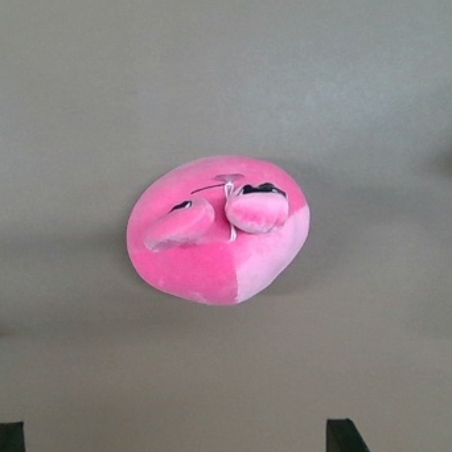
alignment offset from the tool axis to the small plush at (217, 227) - 19 millimetres to the right, then 40 millimetres up
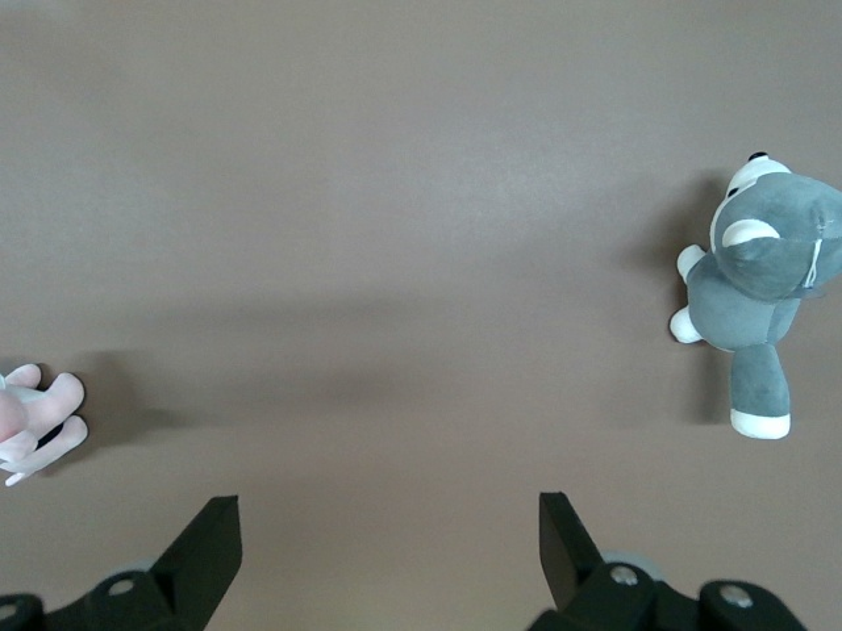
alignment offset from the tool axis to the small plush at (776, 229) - 314 millimetres to the right, then 103 millimetres up
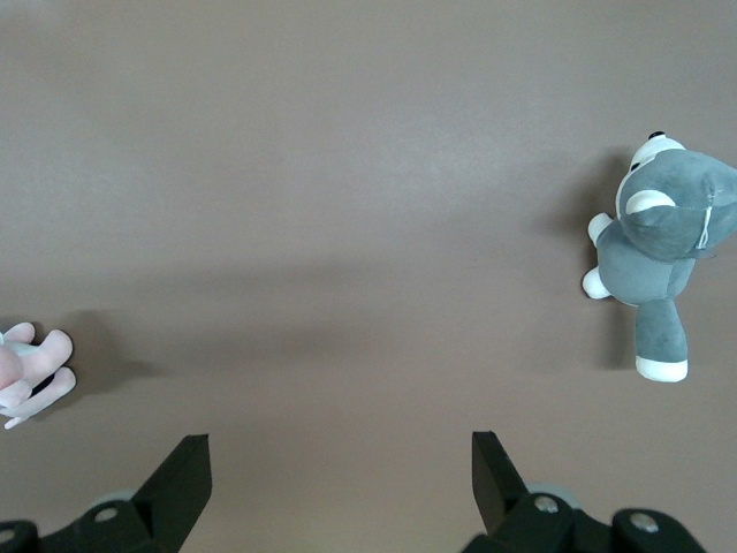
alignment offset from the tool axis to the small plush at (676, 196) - 311 millimetres to the right, then 108 millimetres up
